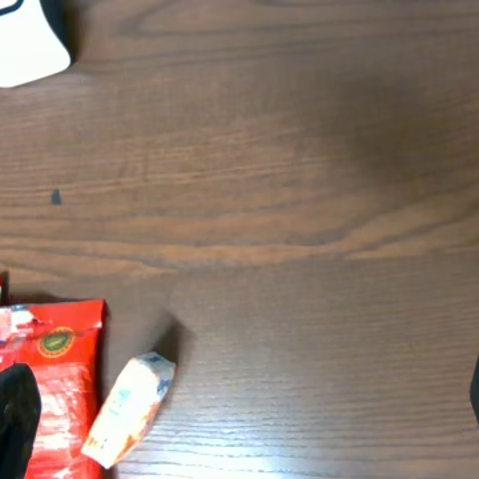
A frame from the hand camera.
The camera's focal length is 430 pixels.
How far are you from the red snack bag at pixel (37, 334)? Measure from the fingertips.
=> approx 12.3 inches
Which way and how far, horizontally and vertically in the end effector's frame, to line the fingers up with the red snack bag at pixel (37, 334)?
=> 6.7 inches to the left / 5.8 inches down.
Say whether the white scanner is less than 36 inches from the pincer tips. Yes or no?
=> Yes
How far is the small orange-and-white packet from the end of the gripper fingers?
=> Approximately 9.1 inches.
